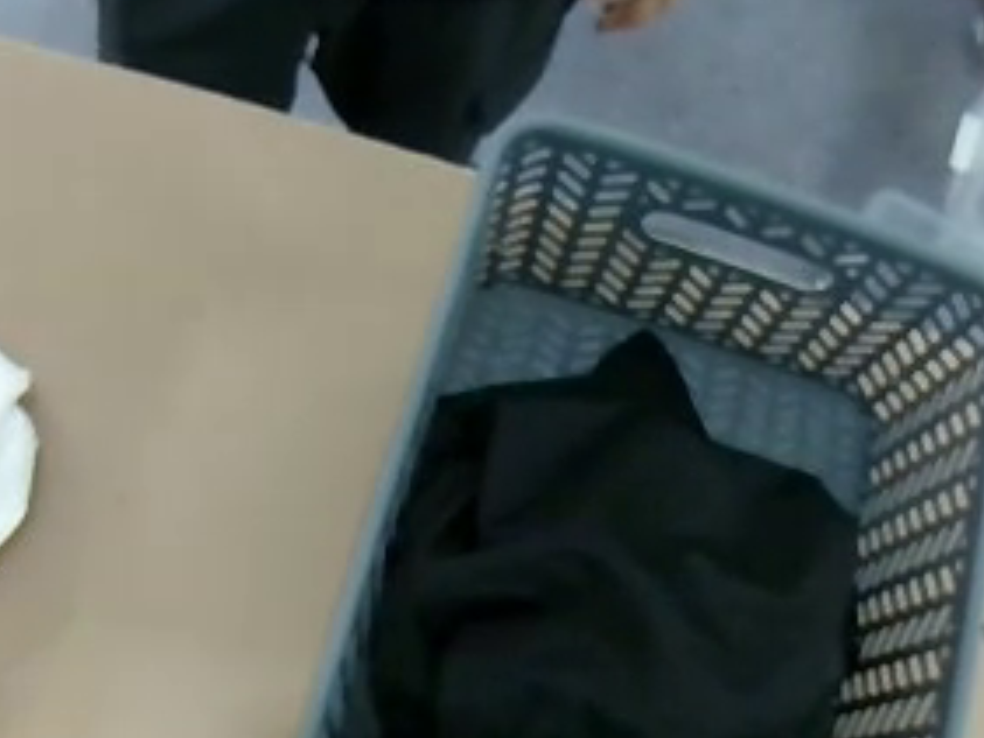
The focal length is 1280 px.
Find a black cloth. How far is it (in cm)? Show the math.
Position in the image: (614, 592)
Edge pixels: (387, 566), (839, 679)
Apparent span = sqrt((839 - 387)^2 + (679 - 566)^2) = 466 px
Physical span: about 16.1 cm
Depth = focal length * physical span / apparent span = 1280 * 16.1 / 466 = 44.2 cm
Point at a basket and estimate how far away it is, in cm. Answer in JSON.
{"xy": [842, 351], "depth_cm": 55.7}
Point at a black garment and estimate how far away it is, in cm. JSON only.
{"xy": [421, 71], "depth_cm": 88.4}
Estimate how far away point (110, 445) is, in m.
0.537
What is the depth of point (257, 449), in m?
0.546
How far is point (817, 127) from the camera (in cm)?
166.9
